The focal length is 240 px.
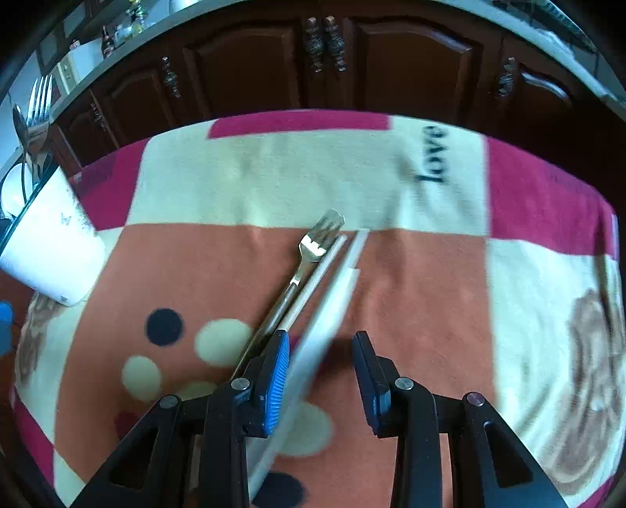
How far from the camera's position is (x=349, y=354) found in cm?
12.9

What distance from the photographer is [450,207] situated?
157mm

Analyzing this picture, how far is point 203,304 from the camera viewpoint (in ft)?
0.494

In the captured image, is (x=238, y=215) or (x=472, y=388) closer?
(x=472, y=388)

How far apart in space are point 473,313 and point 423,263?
0.161 ft

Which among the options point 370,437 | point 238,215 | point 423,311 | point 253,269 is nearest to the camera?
point 370,437

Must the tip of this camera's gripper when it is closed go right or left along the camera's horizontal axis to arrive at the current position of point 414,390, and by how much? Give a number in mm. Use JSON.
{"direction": "right", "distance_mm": 36}

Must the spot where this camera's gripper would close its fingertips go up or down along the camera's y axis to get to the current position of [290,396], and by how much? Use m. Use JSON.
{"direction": "down", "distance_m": 0.027}

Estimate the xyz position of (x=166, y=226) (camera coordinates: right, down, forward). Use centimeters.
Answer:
(-13.9, -4.9, 19.1)

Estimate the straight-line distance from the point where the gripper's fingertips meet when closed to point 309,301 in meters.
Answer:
0.029

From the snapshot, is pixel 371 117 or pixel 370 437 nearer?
pixel 370 437

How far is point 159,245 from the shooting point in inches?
7.12

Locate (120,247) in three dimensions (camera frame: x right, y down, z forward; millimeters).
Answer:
(-201, -32, 188)

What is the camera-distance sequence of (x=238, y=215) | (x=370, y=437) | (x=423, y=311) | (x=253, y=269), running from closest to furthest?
(x=370, y=437)
(x=423, y=311)
(x=253, y=269)
(x=238, y=215)

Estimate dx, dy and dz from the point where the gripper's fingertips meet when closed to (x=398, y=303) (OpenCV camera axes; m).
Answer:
(0.050, -0.021, 0.012)

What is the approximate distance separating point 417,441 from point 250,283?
133 millimetres

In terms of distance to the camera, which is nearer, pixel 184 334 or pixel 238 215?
pixel 184 334

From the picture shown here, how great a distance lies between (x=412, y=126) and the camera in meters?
0.157

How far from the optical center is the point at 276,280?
0.156 meters

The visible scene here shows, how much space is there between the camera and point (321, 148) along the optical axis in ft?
0.562

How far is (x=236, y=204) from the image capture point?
0.184 meters

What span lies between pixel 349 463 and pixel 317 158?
0.206 meters

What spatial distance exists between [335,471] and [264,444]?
4.0 centimetres

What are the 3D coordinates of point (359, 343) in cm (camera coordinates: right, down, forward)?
(2.1, 3.1, 11.2)

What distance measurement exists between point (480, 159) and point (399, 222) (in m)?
0.098

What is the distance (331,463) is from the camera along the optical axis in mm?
99

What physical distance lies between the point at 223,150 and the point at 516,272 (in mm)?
267
